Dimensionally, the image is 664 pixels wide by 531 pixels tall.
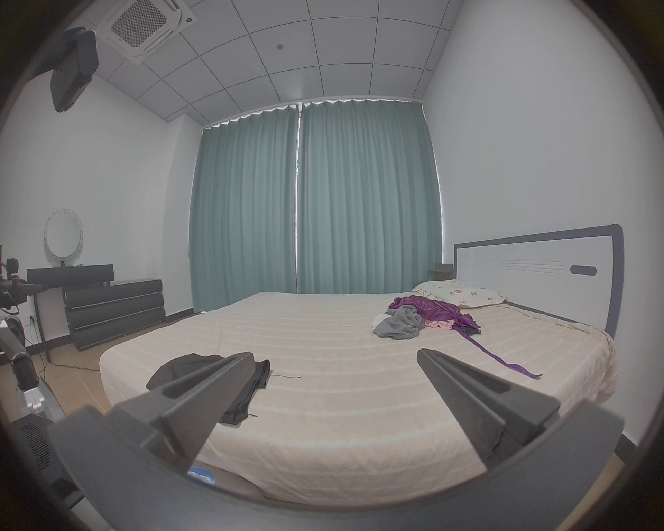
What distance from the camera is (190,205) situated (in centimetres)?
211.4

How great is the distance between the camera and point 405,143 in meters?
1.821

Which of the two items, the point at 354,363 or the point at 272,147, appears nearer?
the point at 354,363

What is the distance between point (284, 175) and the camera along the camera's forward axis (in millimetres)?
1972

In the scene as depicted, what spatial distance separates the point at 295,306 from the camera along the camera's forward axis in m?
1.231

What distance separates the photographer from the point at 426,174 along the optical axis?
5.975ft

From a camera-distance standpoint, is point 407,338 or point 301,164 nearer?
point 407,338

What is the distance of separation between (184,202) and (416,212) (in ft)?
9.976

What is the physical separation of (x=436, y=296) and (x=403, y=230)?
932 millimetres

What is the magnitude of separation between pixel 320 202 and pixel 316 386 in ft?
6.095

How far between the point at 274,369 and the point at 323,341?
0.245 metres

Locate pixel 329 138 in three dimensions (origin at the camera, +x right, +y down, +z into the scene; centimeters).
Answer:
(-3.2, -156.2, 190.9)

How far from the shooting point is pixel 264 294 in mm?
1649

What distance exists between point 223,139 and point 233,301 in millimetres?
2338

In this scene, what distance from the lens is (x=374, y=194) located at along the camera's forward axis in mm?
1897

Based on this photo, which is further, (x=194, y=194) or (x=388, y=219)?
(x=194, y=194)

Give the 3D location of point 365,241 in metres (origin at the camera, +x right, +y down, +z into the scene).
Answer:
(0.366, -0.268, 1.937)

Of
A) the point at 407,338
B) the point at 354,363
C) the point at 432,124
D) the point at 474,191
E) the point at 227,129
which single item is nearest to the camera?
the point at 354,363

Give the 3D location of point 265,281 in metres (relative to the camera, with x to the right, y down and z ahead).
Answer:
(-0.796, 0.182, 2.065)

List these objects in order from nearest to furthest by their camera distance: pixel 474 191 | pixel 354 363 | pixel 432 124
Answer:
pixel 354 363 < pixel 474 191 < pixel 432 124

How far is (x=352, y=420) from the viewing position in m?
0.294

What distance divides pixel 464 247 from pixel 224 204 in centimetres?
278.7

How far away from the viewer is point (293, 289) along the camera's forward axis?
6.619 feet
